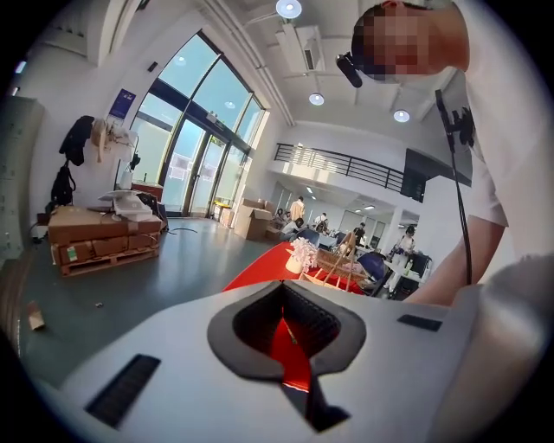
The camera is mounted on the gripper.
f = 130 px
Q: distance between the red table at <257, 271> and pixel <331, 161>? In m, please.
5.03 metres
